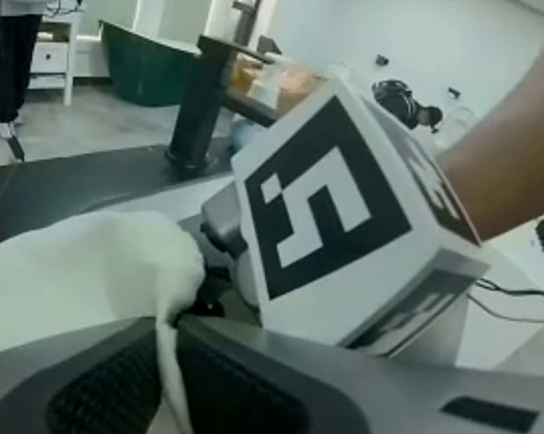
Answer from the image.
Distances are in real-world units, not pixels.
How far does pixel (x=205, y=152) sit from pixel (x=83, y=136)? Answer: 1.72 m
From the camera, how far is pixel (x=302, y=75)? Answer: 2.94 m
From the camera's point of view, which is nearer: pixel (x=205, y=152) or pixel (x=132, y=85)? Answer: pixel (x=205, y=152)
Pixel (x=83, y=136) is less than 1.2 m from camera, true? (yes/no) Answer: no
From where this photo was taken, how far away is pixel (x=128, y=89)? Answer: 2.26 m
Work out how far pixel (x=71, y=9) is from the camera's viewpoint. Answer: 1.43 m
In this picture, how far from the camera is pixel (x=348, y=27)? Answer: 4.56 m
